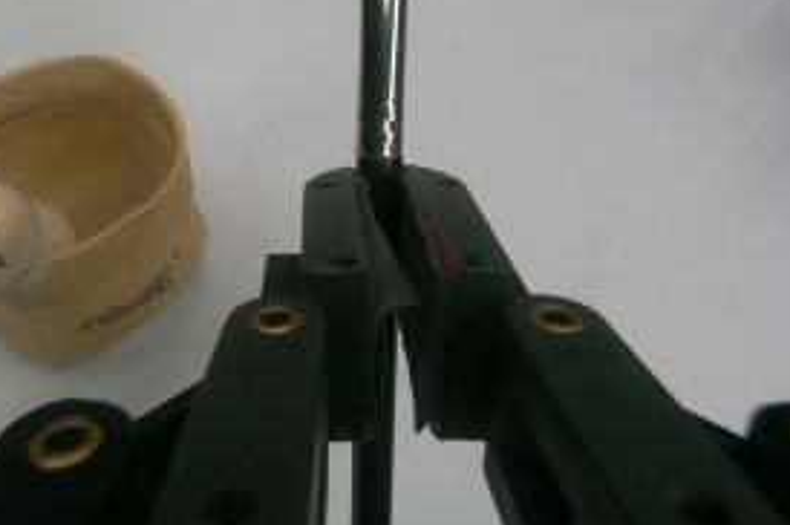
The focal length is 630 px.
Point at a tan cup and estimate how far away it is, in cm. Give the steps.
Position in the image: (73, 128)
Edge pixels: (0, 78), (138, 325)
Apparent size = sqrt((138 - 0)**2 + (325 - 78)**2) = 283 px
Actual size ~ 9.1 cm
Distance from the camera = focal length * actual size / apparent size = 630 * 9.1 / 283 = 20.3 cm
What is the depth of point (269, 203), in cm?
26.5
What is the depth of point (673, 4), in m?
0.346
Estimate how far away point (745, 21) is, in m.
0.346
